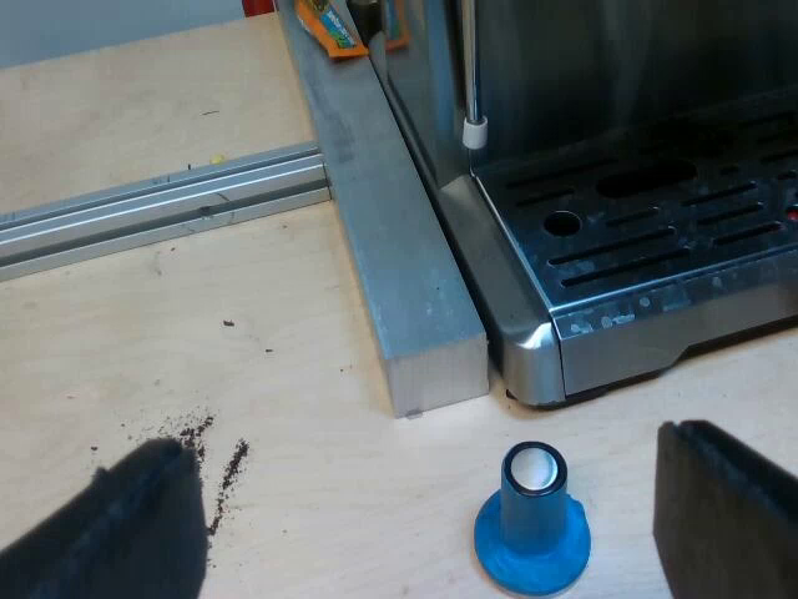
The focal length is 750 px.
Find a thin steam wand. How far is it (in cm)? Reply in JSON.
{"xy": [471, 75], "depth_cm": 37.7}
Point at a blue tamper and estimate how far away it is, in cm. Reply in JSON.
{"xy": [533, 524], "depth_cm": 29.9}
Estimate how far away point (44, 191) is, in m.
0.551
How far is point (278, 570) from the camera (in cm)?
34.5
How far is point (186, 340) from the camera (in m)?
0.443
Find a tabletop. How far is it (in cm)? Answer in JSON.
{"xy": [287, 413], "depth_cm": 40.1}
